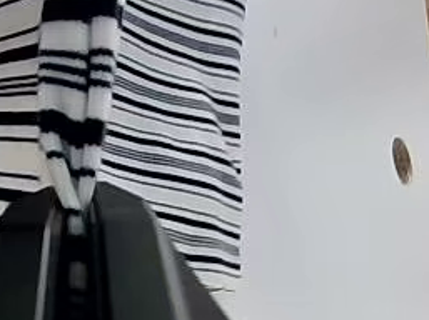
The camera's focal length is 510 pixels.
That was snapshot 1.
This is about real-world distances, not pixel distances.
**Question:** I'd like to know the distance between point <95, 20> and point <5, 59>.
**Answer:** 2.4 inches

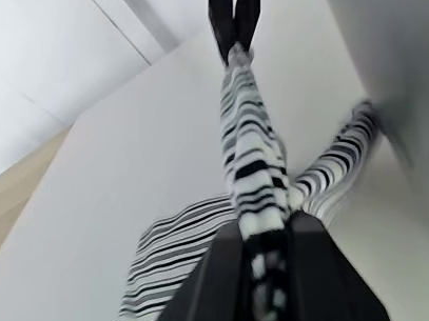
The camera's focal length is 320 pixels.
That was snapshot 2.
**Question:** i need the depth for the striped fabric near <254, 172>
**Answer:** 3.3 inches

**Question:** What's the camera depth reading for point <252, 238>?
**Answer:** 2.8 inches

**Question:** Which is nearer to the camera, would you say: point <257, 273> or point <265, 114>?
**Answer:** point <257, 273>

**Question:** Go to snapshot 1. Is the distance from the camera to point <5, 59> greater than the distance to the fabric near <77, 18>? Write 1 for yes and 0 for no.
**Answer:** 1

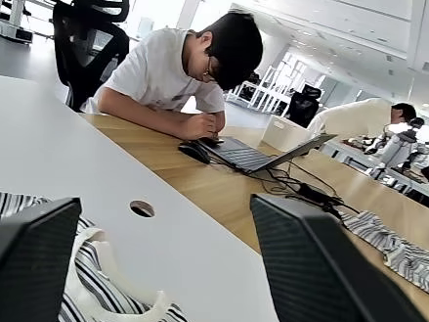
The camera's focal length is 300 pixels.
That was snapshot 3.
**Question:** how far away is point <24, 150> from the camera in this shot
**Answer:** 17.9 inches

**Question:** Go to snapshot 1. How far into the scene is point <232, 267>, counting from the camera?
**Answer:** 9.7 inches

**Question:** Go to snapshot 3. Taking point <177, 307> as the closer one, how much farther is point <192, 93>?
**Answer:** 25.4 inches

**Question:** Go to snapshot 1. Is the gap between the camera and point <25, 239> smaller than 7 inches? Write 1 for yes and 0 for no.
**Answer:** 1

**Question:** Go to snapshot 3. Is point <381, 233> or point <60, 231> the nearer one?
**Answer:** point <60, 231>

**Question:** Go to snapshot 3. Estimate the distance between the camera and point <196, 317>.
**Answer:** 13.0 inches

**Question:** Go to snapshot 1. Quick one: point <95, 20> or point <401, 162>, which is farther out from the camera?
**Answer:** point <401, 162>

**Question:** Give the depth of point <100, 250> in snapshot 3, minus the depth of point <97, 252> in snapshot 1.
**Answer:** 10.4 inches

